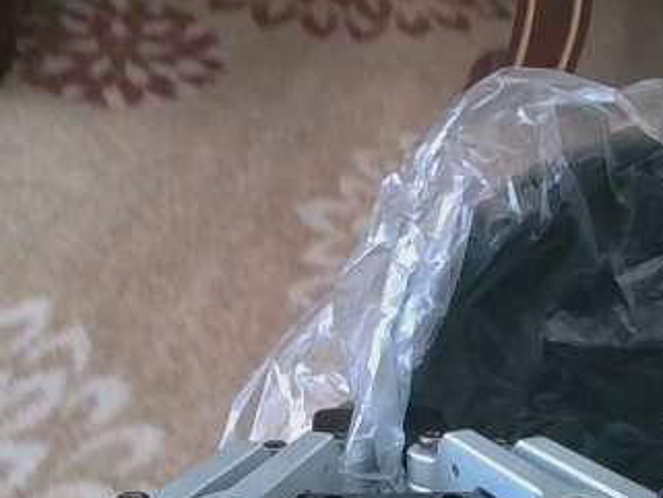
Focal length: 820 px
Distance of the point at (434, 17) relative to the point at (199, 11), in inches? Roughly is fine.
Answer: I'd say 11 in.
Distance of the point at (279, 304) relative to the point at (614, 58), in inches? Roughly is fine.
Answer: I'd say 23 in.
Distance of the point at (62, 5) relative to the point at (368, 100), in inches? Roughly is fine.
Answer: I'd say 14 in.
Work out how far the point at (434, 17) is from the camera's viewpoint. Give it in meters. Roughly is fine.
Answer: Roughly 0.99 m.
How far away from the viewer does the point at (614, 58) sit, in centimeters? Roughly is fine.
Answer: 98 cm, roughly.
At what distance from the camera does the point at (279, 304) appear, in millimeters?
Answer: Roughly 628 mm from the viewpoint.
